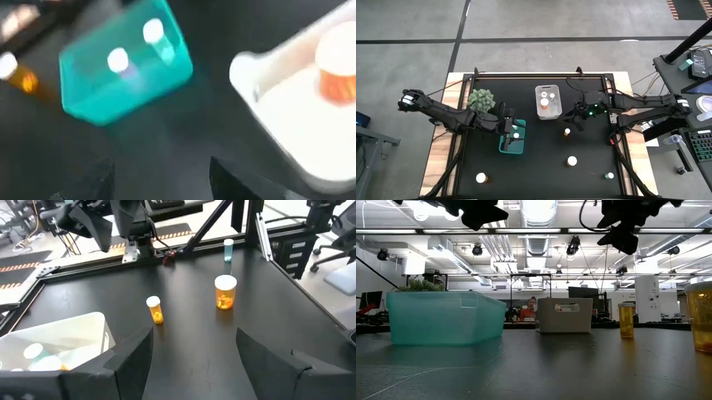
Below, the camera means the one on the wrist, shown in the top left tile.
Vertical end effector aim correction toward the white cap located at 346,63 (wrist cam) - Up
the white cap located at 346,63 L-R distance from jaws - 0.158m right
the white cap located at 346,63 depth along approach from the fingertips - 0.132m
